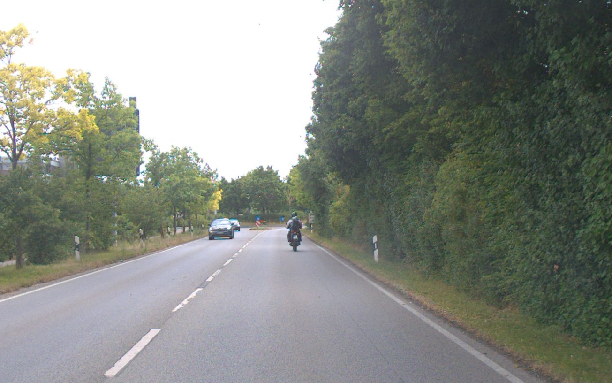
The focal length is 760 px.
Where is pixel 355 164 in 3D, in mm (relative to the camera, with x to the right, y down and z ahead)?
(1998, -1043, 30874)

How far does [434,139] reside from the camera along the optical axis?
18.9 metres

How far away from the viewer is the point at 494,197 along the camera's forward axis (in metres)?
13.1

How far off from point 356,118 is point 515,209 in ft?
47.0

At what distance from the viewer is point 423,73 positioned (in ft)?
36.7

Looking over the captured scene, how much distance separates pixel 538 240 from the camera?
10391 mm

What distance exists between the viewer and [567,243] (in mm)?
9747

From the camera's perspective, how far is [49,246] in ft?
84.1

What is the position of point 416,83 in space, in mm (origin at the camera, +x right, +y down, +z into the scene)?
(1989, -1850, 13736)

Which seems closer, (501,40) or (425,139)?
(501,40)

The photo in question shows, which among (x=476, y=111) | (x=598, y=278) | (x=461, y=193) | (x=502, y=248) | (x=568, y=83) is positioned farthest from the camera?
(x=461, y=193)

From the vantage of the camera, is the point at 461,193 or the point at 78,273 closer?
the point at 461,193

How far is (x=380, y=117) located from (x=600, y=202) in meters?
11.6

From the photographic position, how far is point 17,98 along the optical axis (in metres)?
22.5

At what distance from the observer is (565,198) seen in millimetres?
9639

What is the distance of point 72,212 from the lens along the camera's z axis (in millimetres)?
28629

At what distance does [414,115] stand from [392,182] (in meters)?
3.58

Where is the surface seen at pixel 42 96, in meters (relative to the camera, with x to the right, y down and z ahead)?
(-7.74, -2.65, 22.14)

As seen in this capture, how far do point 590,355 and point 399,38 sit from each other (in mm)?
5302

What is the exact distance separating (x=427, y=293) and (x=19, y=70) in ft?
46.2

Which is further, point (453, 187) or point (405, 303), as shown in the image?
point (453, 187)

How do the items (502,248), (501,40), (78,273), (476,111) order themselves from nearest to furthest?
(501,40) < (476,111) < (502,248) < (78,273)

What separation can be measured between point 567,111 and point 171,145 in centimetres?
5940
